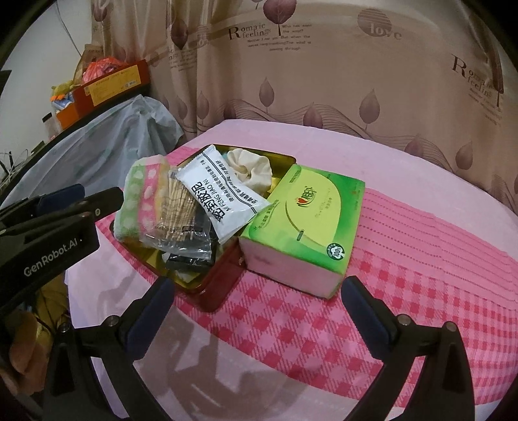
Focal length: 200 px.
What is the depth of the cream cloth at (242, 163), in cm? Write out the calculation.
Actual size ≈ 6.6 cm
Edge pixels: (225, 153), (272, 181)
Size in pixels = √((272 - 225)² + (181 - 153)²) = 55 px
Depth = focal length · actual size / size in pixels = 200 · 6.6 / 55 = 24.0 cm
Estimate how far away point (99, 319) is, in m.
0.16
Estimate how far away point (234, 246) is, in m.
0.18
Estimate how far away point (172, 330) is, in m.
0.16
